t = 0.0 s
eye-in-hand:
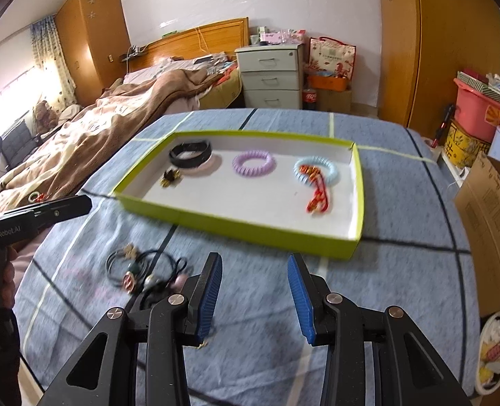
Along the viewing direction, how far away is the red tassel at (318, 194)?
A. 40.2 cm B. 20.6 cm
B
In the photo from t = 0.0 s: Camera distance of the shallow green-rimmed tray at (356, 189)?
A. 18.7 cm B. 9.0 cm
A
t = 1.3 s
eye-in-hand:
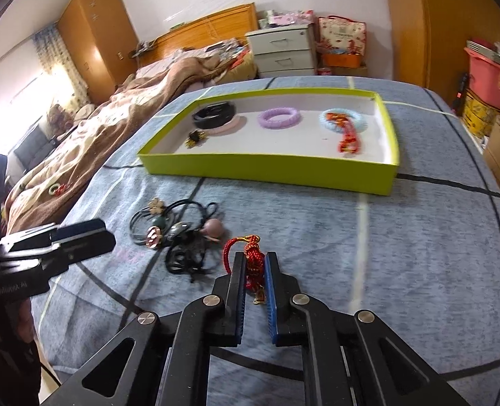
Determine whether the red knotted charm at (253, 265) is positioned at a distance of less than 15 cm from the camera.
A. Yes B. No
A
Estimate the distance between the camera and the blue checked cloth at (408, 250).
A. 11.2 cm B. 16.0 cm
A
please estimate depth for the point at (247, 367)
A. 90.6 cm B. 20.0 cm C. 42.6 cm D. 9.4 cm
D
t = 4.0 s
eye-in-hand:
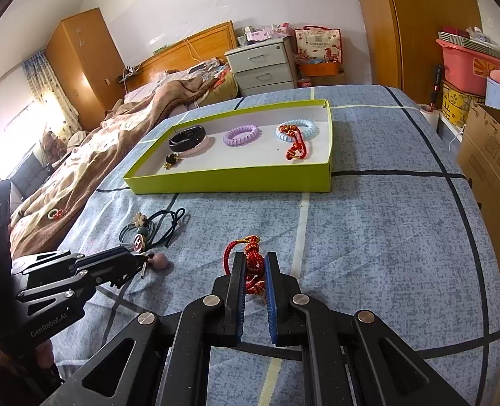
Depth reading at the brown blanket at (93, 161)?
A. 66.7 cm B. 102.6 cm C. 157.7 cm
A
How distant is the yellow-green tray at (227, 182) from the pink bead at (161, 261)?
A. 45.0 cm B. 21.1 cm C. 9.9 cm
C
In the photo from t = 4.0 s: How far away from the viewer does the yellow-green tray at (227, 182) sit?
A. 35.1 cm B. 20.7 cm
B
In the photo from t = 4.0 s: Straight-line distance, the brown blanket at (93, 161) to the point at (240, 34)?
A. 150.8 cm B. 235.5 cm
A
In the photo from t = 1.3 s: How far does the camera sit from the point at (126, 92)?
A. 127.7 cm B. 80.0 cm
A
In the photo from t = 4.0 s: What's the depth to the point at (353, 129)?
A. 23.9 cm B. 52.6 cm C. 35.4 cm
A
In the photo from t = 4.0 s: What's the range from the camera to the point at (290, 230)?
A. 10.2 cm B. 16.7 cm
B
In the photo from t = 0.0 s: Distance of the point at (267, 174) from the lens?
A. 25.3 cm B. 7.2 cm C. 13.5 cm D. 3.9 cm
A
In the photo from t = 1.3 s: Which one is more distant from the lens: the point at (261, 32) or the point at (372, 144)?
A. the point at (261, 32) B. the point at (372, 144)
A
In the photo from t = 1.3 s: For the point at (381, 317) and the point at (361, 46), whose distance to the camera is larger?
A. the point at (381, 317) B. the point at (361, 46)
B
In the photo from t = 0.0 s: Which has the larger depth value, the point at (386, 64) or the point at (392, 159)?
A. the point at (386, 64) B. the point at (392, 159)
A
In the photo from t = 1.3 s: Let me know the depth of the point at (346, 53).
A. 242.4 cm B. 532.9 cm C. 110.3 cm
C
